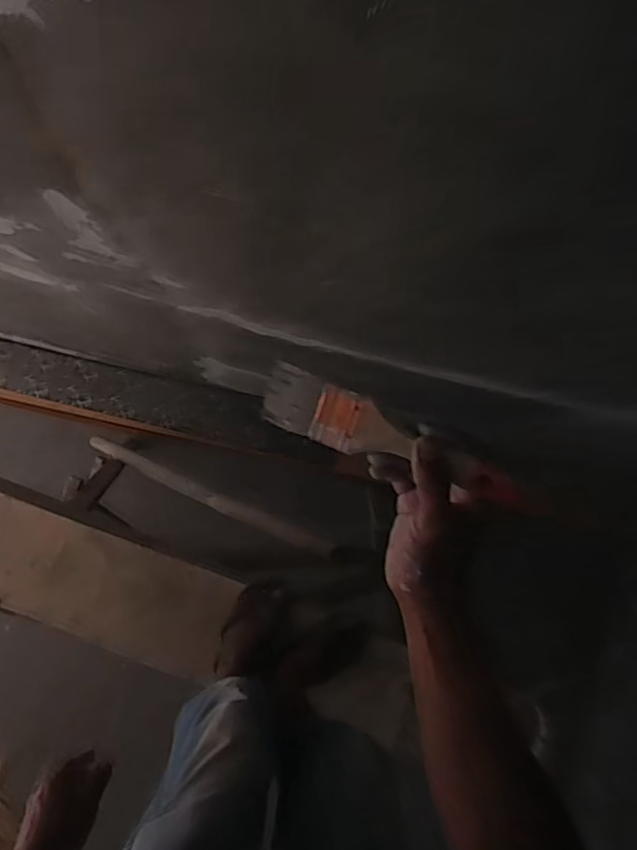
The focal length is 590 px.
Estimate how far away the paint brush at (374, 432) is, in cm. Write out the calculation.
Opposite edges: (266, 387), (544, 509)
True size parallel to the image plane ≈ 21.8 cm
Size in pixels = √((544 − 266)² + (509 − 387)²) = 304 px
Distance = focal length × true size ÷ size in pixels = 590 × 21.8 ÷ 304 = 42.3 cm
